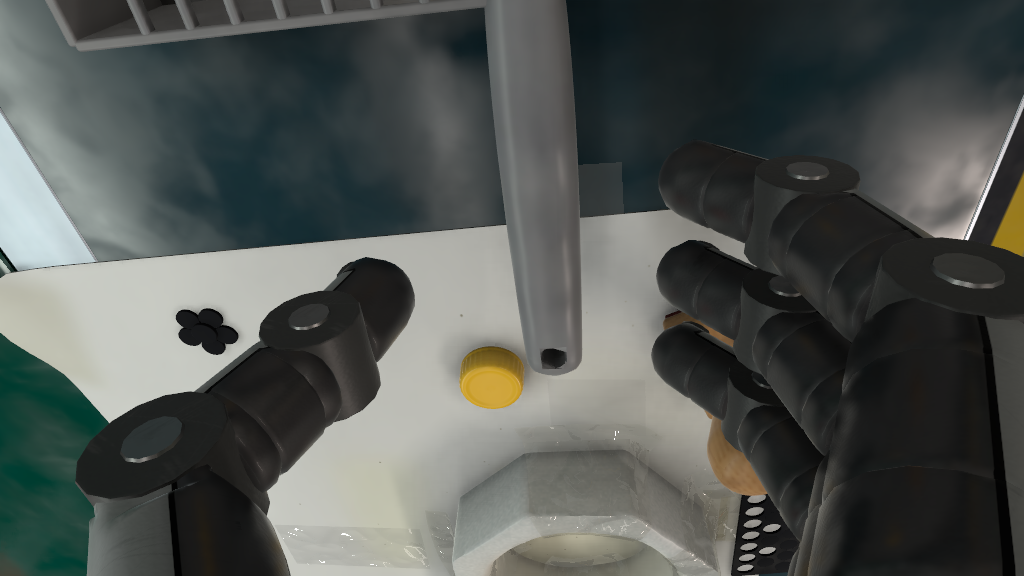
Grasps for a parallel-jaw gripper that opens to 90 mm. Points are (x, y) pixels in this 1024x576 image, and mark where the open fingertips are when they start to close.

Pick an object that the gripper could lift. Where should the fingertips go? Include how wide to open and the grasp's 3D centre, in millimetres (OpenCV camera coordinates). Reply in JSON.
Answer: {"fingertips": [[439, 367], [545, 375]], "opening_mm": 52, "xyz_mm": [-10, 41, 286]}

